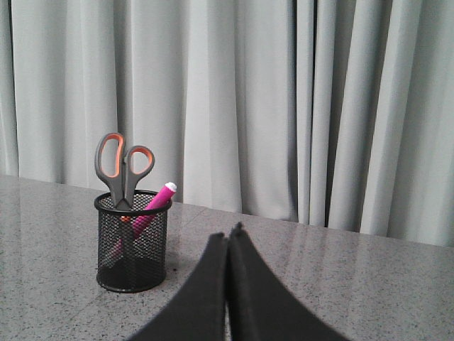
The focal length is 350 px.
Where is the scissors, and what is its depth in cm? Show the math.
Pixel: (122, 182)
Endpoints: (95, 159), (138, 181)
Size in the image = √((138 - 95)² + (181 - 159)²) = 48 px
Real size ≈ 6.0 cm
Distance from the camera = focal length × real size / size in the image = 350 × 6.0 / 48 = 43.8 cm
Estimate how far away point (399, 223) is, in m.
0.669
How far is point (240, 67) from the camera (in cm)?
70.0
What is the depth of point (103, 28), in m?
0.721
